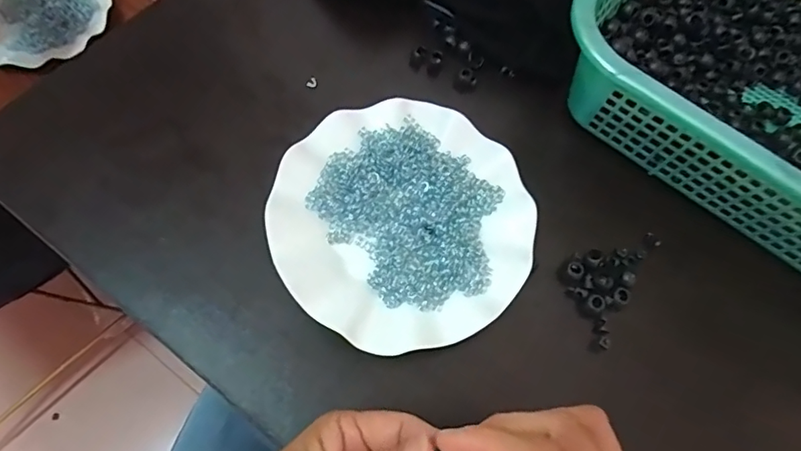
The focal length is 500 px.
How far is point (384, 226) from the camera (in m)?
0.346
